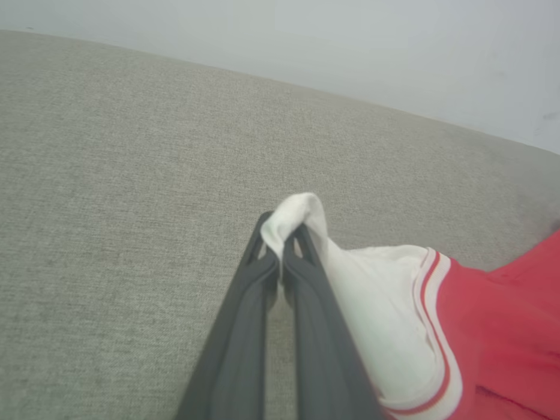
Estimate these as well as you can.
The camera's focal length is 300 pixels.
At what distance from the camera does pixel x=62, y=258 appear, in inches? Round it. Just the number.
7
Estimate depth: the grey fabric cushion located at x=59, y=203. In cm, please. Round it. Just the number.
19
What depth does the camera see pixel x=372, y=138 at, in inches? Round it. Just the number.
14
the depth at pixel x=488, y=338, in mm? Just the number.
187
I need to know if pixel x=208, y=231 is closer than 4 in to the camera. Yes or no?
no
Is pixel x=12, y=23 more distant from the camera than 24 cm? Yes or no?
yes
